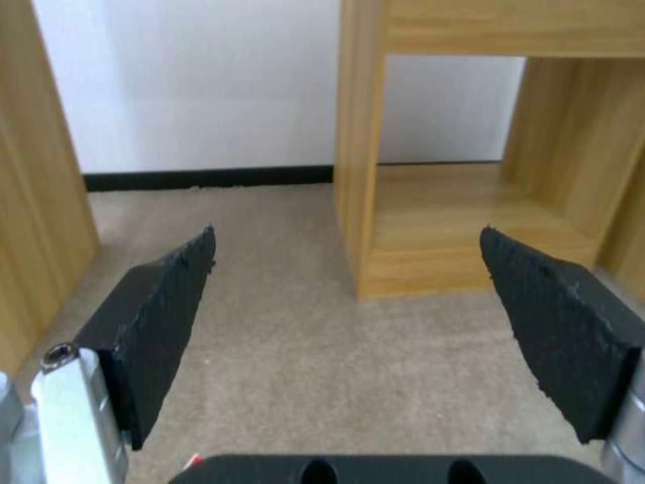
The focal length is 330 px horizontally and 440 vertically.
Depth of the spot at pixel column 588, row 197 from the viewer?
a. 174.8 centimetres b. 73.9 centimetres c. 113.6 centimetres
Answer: b. 73.9 centimetres
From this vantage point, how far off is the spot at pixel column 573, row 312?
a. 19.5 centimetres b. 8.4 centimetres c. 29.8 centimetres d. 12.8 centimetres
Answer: b. 8.4 centimetres
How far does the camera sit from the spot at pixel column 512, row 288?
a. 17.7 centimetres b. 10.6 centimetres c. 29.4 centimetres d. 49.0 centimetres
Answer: b. 10.6 centimetres
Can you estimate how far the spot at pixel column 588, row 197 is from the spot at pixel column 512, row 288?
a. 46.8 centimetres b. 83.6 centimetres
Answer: b. 83.6 centimetres
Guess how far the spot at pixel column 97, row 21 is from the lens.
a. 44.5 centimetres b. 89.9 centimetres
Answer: b. 89.9 centimetres
